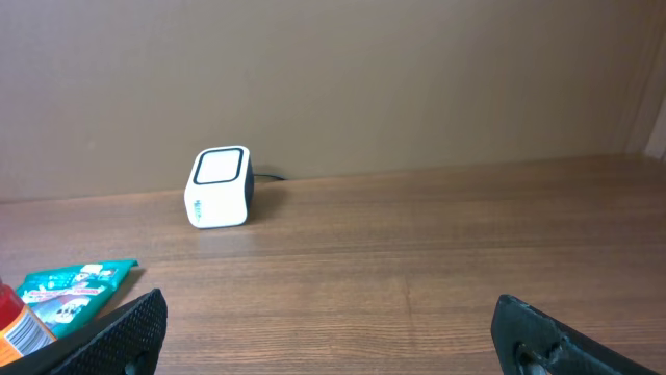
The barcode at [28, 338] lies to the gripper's left.
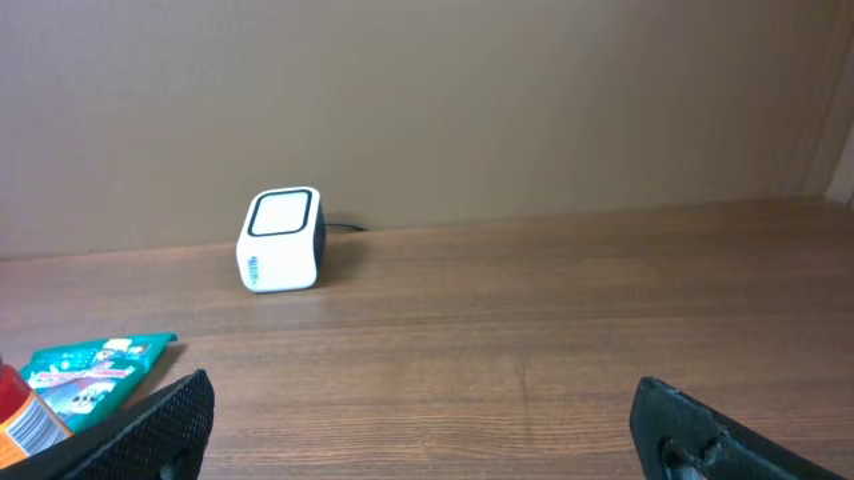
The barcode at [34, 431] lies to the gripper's left.
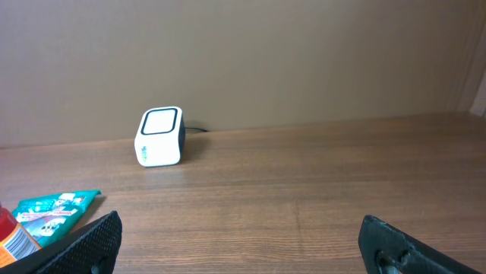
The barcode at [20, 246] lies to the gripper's left.
